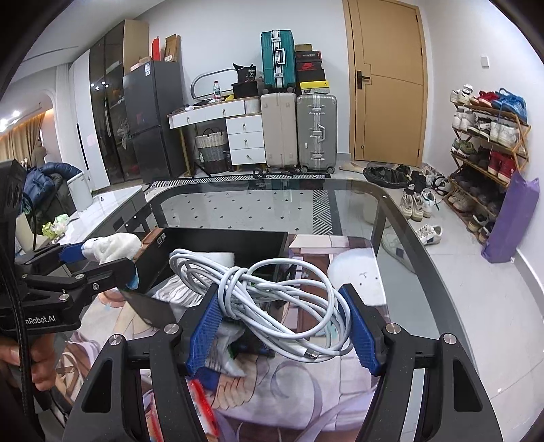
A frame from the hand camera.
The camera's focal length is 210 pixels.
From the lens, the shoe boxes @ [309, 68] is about 4.6 feet away.
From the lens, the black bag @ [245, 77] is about 4.7 feet away.
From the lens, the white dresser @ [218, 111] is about 5.3 feet away.
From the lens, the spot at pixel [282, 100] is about 5.0 feet away.
